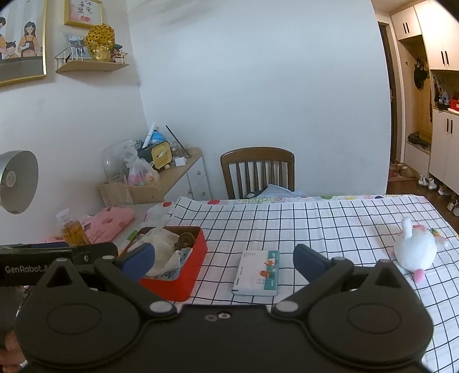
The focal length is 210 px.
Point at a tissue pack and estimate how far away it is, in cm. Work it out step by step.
Pixel: (258, 273)
Endpoints: (236, 272), (278, 273)
Span in the image = √((278 − 236)² + (273 − 272)²) = 42 px
Real span ≈ 8.3 cm
Distance = focal length × real span / span in the image = 210 × 8.3 / 42 = 41.5 cm
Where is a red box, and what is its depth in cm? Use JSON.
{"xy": [184, 273], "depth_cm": 39.1}
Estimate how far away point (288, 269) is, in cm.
42.0
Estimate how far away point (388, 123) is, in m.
1.030
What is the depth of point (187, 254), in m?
0.425
